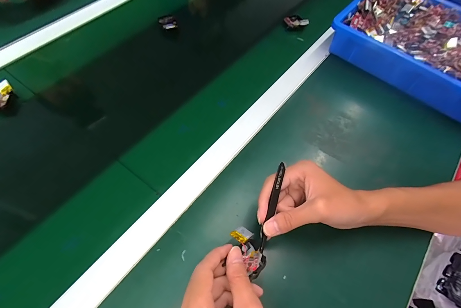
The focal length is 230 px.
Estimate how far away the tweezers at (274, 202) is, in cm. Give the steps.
Opposite edges: (283, 162), (259, 252)
Real size across the line of sight: about 10.6 cm
Apparent size = sqrt((283 - 259)^2 + (252 - 162)^2) = 93 px
Distance = focal length * real size / apparent size = 230 * 10.6 / 93 = 26.2 cm
